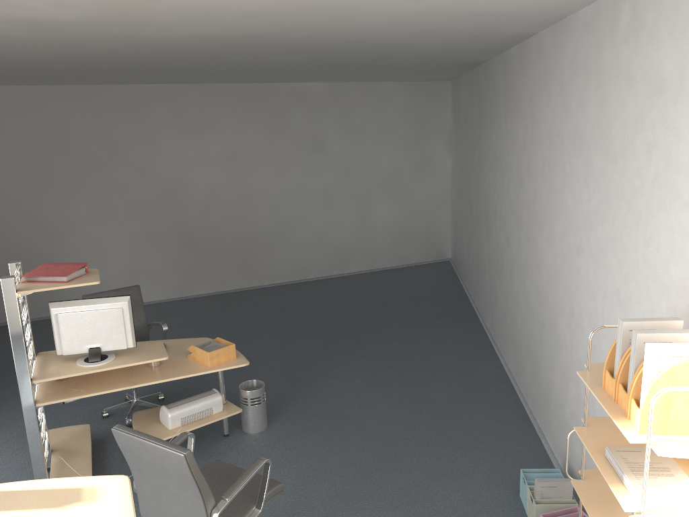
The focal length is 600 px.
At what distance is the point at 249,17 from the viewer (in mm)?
3321

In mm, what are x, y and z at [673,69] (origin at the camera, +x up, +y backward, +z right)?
(767, -2415, 1333)

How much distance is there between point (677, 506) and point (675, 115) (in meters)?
1.49

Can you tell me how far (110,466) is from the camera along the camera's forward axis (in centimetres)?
439

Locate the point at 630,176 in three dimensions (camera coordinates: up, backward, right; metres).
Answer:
(0.39, -2.86, 1.37)

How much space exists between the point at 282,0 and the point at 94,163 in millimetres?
5761

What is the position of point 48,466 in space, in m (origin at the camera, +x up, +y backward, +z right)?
(-1.52, -4.34, -2.15)

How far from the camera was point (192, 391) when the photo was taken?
5586 mm

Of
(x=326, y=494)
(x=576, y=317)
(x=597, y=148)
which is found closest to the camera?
(x=597, y=148)

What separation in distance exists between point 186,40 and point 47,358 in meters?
2.39

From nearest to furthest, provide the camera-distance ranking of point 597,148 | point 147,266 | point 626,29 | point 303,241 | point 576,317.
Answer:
1. point 626,29
2. point 597,148
3. point 576,317
4. point 147,266
5. point 303,241

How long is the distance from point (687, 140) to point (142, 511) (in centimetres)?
298

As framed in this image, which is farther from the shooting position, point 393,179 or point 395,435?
point 393,179

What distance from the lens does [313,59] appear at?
18.5ft

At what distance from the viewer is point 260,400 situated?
4924 mm

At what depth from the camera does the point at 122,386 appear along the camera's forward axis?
4006 mm

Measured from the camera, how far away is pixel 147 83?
7.84m

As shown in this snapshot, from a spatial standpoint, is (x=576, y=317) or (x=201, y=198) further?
(x=201, y=198)

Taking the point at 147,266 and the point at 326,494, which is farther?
the point at 147,266

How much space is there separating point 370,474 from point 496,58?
4205 millimetres

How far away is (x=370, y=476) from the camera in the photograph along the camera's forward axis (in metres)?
4.13

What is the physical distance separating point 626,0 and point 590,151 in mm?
831

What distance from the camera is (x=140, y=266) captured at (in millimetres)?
8318
